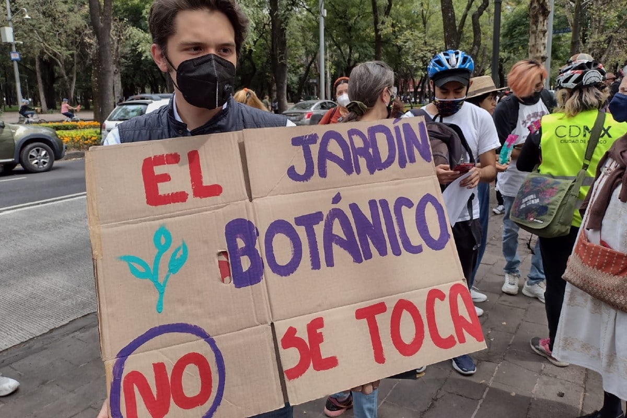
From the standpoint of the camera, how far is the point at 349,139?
164 centimetres

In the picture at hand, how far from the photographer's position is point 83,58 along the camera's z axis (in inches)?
1668

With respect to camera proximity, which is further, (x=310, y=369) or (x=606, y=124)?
(x=606, y=124)

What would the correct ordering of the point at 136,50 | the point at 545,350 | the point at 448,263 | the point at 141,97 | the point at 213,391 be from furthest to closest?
the point at 136,50 > the point at 141,97 > the point at 545,350 > the point at 448,263 > the point at 213,391

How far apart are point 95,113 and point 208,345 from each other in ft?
69.5

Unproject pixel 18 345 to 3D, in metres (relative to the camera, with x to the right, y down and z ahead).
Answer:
(-2.23, 1.03, 3.62)

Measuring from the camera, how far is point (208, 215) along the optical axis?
1.42 m

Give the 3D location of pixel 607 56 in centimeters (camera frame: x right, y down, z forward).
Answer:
(1206, -624, 1961)

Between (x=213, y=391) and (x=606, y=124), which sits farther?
(x=606, y=124)

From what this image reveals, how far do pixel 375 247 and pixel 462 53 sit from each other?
181cm

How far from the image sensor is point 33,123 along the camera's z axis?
26.5 m

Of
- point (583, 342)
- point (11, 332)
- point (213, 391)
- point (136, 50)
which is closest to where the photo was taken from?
point (213, 391)

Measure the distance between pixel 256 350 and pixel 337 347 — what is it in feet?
0.81

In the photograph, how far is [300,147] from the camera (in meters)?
1.57

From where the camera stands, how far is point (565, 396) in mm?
2805

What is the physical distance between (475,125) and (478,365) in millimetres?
1567

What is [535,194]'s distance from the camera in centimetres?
290

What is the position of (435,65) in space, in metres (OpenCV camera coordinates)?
(0.73, -0.86, 2.85)

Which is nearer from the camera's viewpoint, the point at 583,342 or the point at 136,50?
the point at 583,342

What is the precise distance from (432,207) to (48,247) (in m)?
5.58

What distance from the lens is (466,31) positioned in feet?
119

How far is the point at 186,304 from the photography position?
135 centimetres

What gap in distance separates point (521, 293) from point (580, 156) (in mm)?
1860
